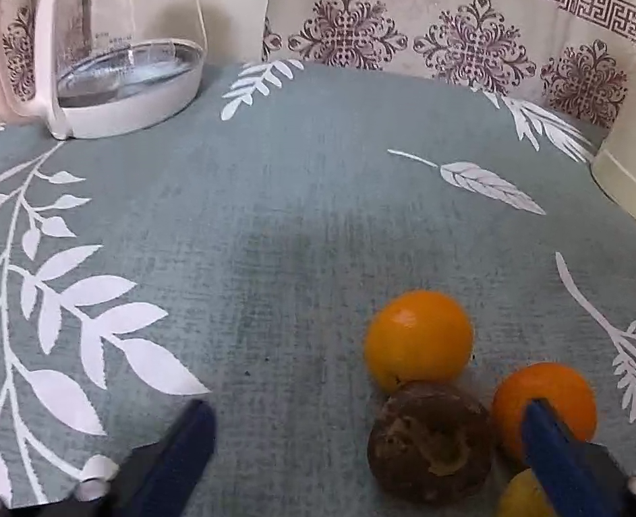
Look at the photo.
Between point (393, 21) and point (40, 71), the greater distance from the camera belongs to point (393, 21).
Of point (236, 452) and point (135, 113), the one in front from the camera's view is point (236, 452).
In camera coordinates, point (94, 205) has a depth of 22 cm.
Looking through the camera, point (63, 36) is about 24 cm away.
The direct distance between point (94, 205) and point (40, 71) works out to 15 cm.
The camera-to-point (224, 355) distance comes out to 16 cm.
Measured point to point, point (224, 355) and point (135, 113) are 23 cm apart.
